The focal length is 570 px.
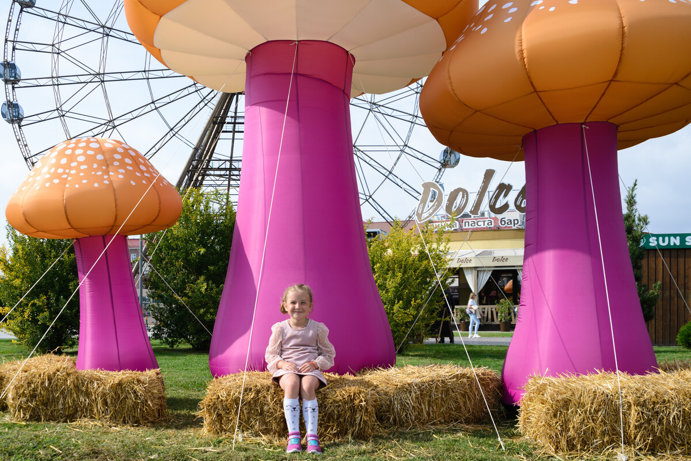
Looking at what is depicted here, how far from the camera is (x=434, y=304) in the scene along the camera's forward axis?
38.0 ft

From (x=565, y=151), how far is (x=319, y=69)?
2.44 metres

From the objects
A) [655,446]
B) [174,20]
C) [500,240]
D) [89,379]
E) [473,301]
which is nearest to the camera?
[655,446]

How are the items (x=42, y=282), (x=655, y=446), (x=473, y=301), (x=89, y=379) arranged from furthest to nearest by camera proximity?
(x=473, y=301), (x=42, y=282), (x=89, y=379), (x=655, y=446)

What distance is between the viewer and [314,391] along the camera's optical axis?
149 inches

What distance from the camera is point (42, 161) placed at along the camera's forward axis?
596 cm

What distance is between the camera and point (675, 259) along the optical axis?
1491 cm

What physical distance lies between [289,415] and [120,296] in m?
3.07

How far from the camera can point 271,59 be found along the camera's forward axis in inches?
222

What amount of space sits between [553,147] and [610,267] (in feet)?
3.63

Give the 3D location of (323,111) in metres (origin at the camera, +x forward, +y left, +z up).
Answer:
(5.64, 0.22, 1.18)

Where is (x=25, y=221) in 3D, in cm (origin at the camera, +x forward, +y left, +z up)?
(579, 325, 9)

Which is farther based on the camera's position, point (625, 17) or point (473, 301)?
point (473, 301)

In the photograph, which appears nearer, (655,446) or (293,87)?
(655,446)

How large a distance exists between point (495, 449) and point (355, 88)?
469 cm

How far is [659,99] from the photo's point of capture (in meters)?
4.44

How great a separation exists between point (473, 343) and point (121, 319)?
9597 mm

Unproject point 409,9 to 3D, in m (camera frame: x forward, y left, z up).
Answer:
(5.20, -0.58, 2.01)

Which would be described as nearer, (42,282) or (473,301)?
(42,282)

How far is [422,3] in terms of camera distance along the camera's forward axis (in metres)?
5.14

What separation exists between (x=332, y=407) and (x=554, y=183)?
104 inches

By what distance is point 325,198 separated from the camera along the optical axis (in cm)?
547

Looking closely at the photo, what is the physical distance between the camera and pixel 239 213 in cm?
569
